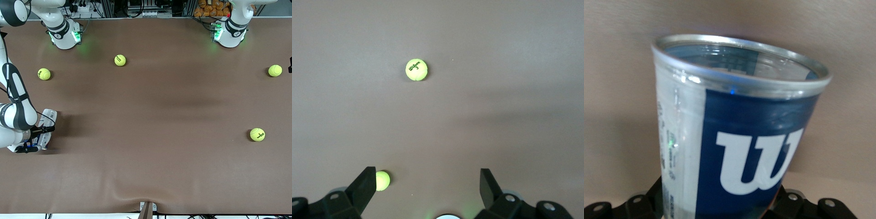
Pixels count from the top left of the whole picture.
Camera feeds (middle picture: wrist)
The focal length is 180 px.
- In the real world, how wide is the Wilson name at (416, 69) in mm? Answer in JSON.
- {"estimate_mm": 69}
